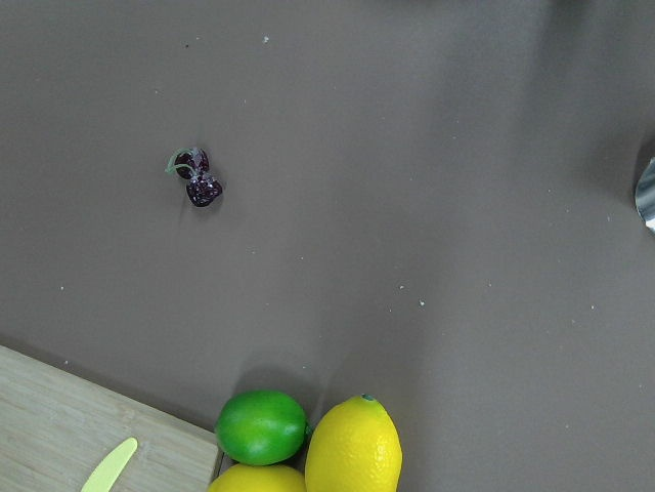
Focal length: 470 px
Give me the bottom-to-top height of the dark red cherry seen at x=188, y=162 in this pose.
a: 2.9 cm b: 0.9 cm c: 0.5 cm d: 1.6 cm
a
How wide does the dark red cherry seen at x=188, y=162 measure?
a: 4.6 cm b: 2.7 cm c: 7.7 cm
b
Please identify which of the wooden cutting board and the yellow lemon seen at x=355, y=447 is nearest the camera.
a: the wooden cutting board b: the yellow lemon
b
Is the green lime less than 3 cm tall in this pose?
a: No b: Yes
a
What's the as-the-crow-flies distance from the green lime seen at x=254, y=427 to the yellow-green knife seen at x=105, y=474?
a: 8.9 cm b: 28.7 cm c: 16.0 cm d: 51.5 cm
c
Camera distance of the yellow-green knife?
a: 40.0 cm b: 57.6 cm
a
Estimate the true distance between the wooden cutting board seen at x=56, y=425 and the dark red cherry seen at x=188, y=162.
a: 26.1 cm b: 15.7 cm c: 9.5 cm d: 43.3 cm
a
